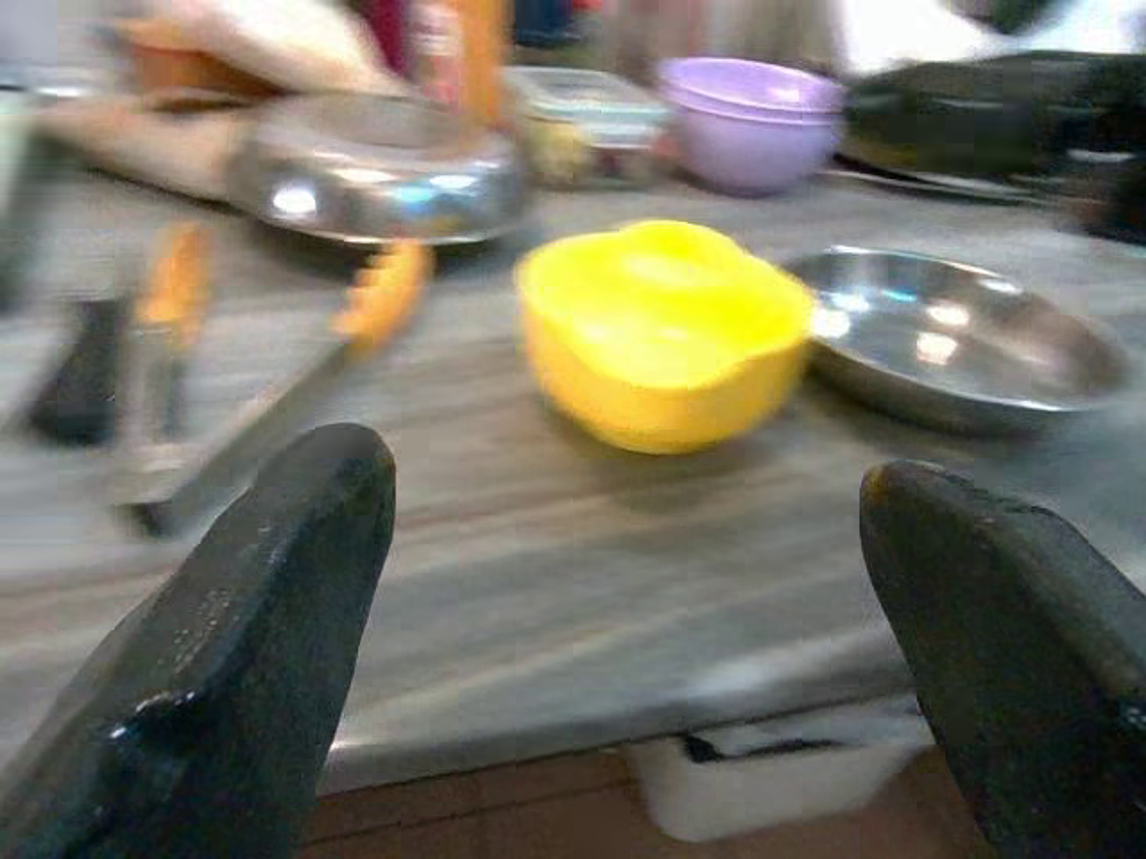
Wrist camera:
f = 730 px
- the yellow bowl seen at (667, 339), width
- 10.3 centimetres
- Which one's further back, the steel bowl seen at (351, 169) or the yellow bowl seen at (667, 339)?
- the steel bowl
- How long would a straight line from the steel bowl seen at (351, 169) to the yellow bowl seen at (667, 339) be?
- 17.9 centimetres
